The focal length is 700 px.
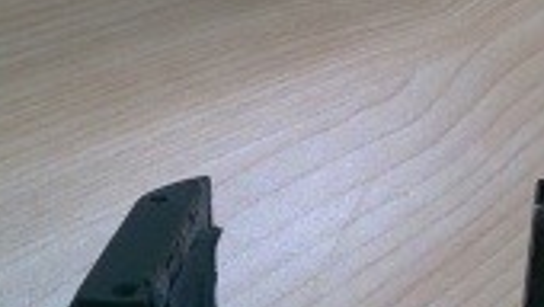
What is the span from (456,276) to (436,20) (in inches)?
3.53

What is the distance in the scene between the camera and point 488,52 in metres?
0.227

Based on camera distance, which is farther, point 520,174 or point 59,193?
point 520,174

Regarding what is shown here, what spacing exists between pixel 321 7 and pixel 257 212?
2.96 inches

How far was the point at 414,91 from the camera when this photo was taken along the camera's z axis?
0.686 ft

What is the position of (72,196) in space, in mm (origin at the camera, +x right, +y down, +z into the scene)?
(-45, 10, 161)

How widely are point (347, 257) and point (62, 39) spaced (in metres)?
0.091

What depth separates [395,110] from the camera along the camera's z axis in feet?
0.665

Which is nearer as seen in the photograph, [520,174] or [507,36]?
[520,174]

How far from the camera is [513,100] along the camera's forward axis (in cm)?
21.9

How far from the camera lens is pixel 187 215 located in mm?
92

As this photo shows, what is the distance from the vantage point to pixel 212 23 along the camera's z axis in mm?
200

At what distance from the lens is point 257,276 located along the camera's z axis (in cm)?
16.3

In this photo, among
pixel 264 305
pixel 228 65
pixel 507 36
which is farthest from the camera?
pixel 507 36

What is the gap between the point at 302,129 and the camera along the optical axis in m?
0.190

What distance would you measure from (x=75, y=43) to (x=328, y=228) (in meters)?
0.080

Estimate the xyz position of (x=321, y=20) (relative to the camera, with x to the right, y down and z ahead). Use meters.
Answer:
(0.015, -0.039, 0.213)

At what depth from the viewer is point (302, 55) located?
0.203m

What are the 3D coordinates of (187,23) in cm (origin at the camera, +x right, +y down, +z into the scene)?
(-2.3, -3.5, 19.7)

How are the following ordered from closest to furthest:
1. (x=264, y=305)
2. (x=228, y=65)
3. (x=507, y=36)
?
(x=264, y=305), (x=228, y=65), (x=507, y=36)

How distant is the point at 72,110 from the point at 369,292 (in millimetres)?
85

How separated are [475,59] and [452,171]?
0.046 meters
